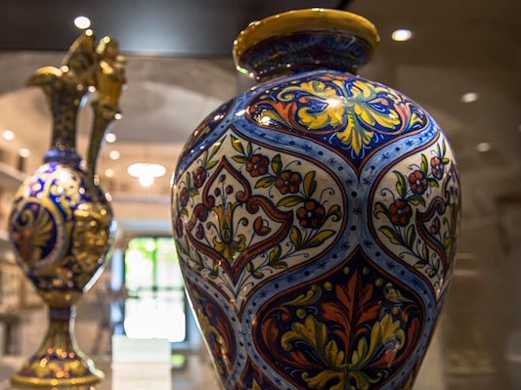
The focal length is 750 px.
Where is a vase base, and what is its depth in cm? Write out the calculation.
Pixel: (60, 381)
Edge pixels: (11, 381), (103, 378)
Apparent span = sqrt((103 - 11)^2 + (381 - 378)^2) = 92 px
Physical span ≈ 11.7 cm
Distance from the camera = focal length * physical span / apparent span = 750 * 11.7 / 92 = 95.4 cm
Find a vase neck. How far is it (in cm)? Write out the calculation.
Pixel: (305, 43)
Edge pixels: (234, 51), (376, 35)
Apparent span = sqrt((376 - 234)^2 + (51 - 35)^2) = 143 px
Physical span ≈ 14.1 cm
Distance from the camera = focal length * physical span / apparent span = 750 * 14.1 / 143 = 74.0 cm
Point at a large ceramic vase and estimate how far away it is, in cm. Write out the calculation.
Pixel: (68, 212)
Edge pixels: (51, 385), (89, 30)
Apparent span = sqrt((89 - 51)^2 + (385 - 30)^2) = 357 px
Physical span ≈ 48.1 cm
Distance from the camera = focal length * physical span / apparent span = 750 * 48.1 / 357 = 101.1 cm
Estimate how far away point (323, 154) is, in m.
0.639
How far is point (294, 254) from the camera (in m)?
0.635
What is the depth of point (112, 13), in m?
1.100
